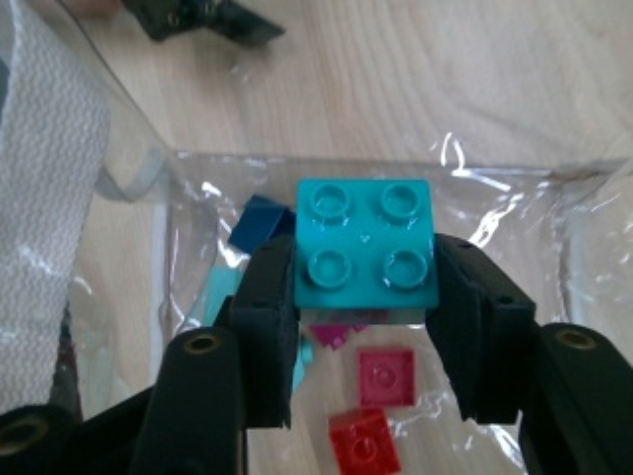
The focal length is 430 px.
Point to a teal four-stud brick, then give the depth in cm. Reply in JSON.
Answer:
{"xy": [364, 246], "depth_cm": 10.3}

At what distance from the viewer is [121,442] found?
0.064m

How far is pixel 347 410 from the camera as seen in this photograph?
244 millimetres

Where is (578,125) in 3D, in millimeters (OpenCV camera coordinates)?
(160, -68, 256)

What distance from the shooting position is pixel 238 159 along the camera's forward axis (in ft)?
0.830

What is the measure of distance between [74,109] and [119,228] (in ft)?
0.489

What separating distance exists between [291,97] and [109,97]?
145mm

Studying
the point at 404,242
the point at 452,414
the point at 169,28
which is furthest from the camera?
the point at 452,414

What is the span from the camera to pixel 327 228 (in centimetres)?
10.7

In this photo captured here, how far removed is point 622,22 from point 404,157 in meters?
0.162

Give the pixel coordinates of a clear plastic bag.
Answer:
(521, 212)

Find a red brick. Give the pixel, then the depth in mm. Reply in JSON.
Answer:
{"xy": [362, 442], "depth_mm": 225}

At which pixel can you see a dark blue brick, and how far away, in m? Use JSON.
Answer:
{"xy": [258, 218], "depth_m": 0.228}

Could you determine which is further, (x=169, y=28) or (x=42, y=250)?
(x=169, y=28)

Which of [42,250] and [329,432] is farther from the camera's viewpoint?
[329,432]

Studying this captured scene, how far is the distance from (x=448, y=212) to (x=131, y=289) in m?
0.189

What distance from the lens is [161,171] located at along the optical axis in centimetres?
24.4

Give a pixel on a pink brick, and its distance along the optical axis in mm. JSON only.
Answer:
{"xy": [386, 377], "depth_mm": 236}

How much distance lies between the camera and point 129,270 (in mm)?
249

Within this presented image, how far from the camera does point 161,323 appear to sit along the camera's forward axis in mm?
245

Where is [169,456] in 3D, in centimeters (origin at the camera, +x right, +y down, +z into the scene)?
(-1.7, 2.5, 4.9)

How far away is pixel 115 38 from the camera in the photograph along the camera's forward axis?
258mm
